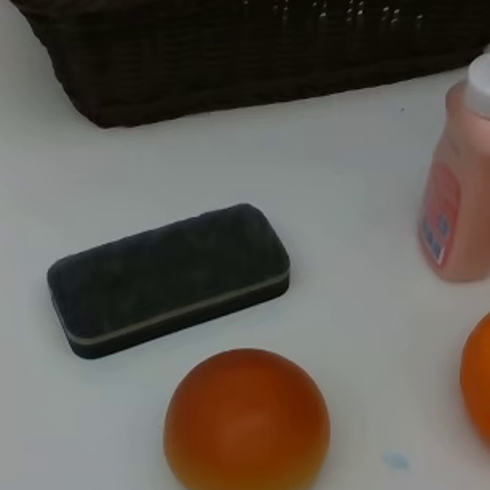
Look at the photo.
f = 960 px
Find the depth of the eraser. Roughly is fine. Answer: About 17 in
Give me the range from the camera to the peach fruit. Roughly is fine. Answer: About 13 in
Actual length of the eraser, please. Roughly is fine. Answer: About 4 in
